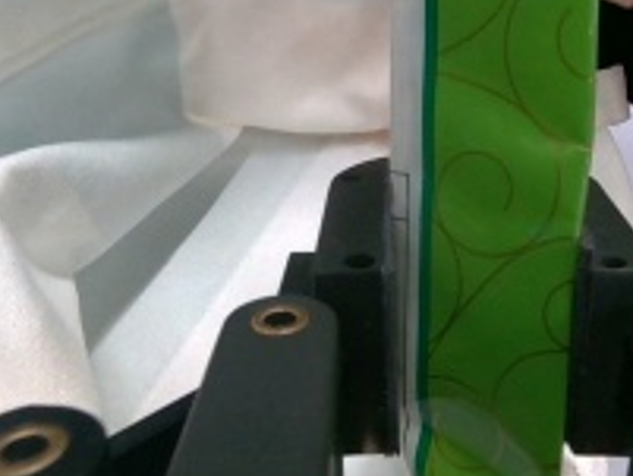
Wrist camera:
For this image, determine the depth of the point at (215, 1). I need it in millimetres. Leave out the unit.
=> 275
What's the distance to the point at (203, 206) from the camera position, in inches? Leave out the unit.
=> 12.1
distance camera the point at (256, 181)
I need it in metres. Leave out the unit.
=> 0.323
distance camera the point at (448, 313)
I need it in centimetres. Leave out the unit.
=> 8.5
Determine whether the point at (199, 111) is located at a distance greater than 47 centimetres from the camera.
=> no
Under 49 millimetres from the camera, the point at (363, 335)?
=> no
